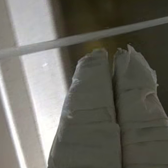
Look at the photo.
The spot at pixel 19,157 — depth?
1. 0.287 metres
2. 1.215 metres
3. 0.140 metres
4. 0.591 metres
4. 0.591 metres
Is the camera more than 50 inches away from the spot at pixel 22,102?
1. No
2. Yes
1. No
